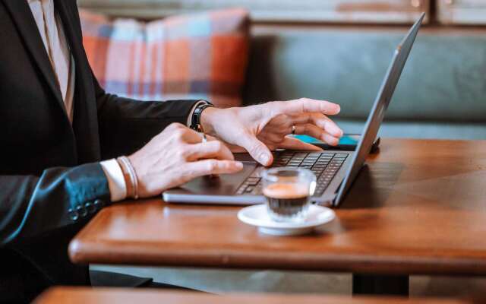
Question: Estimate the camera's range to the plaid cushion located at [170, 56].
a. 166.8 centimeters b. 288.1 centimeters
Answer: b. 288.1 centimeters

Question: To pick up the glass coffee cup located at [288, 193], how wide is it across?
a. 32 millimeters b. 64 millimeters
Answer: b. 64 millimeters

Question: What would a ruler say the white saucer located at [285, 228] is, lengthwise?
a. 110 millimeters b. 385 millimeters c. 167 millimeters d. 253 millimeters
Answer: a. 110 millimeters

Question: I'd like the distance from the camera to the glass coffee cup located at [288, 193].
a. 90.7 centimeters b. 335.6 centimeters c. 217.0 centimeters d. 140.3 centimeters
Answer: d. 140.3 centimeters

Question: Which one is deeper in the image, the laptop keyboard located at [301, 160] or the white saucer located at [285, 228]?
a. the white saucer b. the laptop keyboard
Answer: b. the laptop keyboard

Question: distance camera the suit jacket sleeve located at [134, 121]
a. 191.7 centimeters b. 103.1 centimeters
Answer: a. 191.7 centimeters

